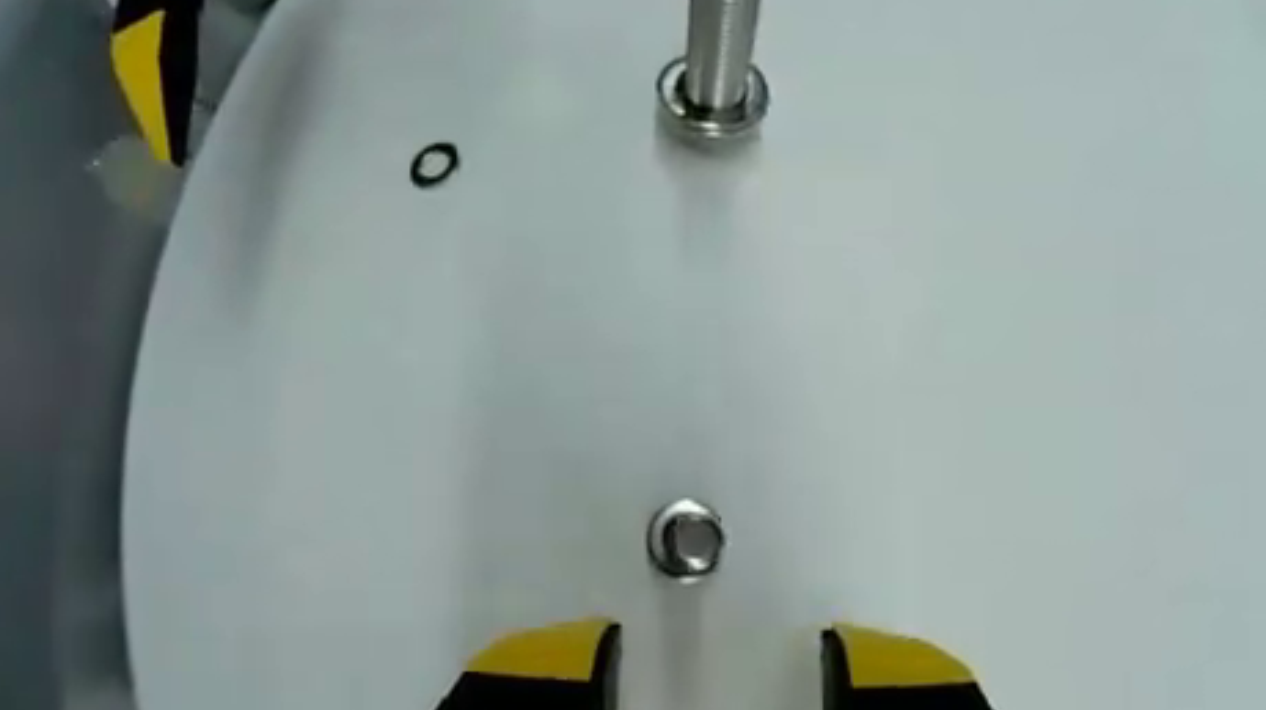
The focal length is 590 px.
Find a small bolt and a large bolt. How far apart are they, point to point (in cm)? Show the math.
Small bolt: pixel (686, 538), depth ≈ 14.8 cm
Large bolt: pixel (722, 42), depth ≈ 14.3 cm
Difference in the image plane ≈ 13.5 cm
Depth difference = 14.8 − 14.3 = 0.5 cm
Straight-line distance = √(difference in the image plane² + depth difference²) = √(13.5² + 0.5²) = 13.5 cm
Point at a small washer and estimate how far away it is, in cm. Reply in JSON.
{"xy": [438, 166], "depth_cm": 17.8}
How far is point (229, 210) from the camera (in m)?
0.173
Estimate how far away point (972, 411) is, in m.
0.161
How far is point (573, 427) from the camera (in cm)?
15.5
